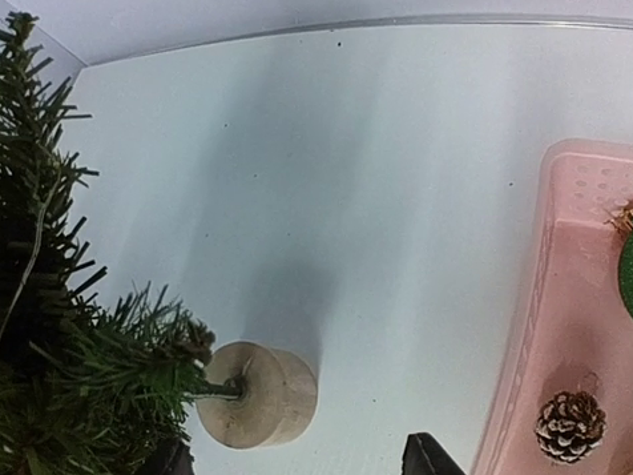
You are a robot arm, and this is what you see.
**Question:** Tapping the pink basket @ [573, 331] on its left edge sends it which way, toward the centre or away from the centre of the image?
[A] toward the centre [B] away from the centre
**Answer:** [B] away from the centre

**Question:** Were the pink basket @ [573, 331] exchanged with an item placed at the very middle of the picture, in which direction, left or right, would the pink basket @ [573, 331] be carried?
[A] right [B] left
**Answer:** [B] left

**Question:** Which direction in the picture, left or right, would the pine cone travel if it were pushed directly away from the gripper?
[A] left [B] right
**Answer:** [B] right

**Question:** If the gripper pulled the pine cone sideways toward itself, which way would the pine cone slide, left or right, from the camera's view?
[A] left [B] right
**Answer:** [A] left

